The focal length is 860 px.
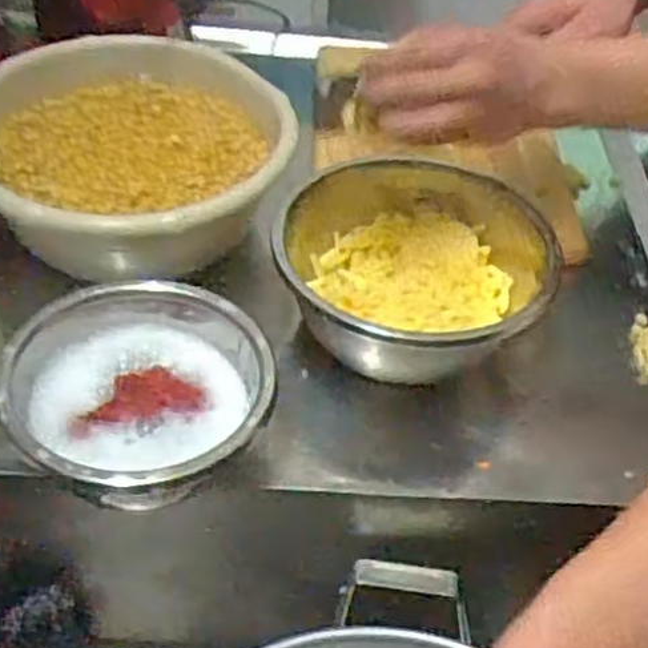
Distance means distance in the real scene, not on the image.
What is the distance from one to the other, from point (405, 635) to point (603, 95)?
0.41m

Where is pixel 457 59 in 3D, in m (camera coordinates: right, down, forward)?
(0.092, -0.184, 0.608)

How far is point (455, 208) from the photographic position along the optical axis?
0.73m

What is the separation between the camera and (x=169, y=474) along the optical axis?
1.648ft

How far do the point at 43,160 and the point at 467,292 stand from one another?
1.198 feet

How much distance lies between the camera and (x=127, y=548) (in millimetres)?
681

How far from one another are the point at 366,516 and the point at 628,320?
299 millimetres

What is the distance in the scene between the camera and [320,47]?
100.8 cm

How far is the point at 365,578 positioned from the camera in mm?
629

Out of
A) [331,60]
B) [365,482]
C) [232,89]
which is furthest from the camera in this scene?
[331,60]

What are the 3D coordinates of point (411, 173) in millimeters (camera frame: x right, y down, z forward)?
(73, -125, 726)

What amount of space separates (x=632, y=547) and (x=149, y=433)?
0.33m

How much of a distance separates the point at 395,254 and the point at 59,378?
11.81 inches

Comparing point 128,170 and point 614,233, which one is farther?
point 614,233

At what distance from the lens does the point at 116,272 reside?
718 millimetres

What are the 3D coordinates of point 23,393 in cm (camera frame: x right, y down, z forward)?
(-20.0, 4.6, 57.1)

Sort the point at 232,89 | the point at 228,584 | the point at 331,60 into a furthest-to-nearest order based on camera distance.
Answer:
the point at 331,60 > the point at 232,89 > the point at 228,584

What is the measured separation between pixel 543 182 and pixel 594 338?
0.20 metres

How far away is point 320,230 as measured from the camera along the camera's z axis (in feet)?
2.38

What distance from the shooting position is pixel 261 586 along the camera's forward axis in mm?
711

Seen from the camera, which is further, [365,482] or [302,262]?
[302,262]

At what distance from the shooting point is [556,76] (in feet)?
2.02

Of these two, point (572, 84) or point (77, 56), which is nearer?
point (572, 84)
